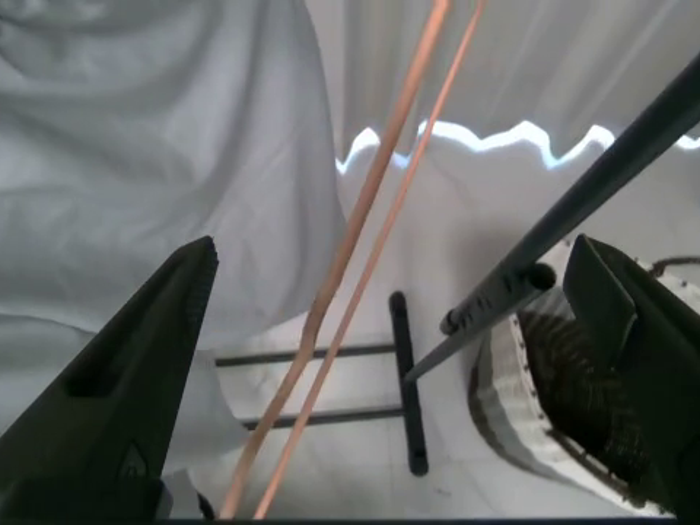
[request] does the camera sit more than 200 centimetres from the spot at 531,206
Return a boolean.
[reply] False
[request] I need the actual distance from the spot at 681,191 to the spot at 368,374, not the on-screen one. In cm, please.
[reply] Approximately 102.9 centimetres.
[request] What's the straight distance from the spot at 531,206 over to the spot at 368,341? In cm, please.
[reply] Approximately 58.5 centimetres.
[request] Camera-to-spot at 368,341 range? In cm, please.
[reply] Approximately 111.8 centimetres.
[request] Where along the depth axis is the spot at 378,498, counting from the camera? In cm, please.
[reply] Approximately 101.2 centimetres.
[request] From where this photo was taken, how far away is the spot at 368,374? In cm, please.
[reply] Approximately 109.7 centimetres.
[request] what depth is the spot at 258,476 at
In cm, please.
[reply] Approximately 100.7 centimetres.
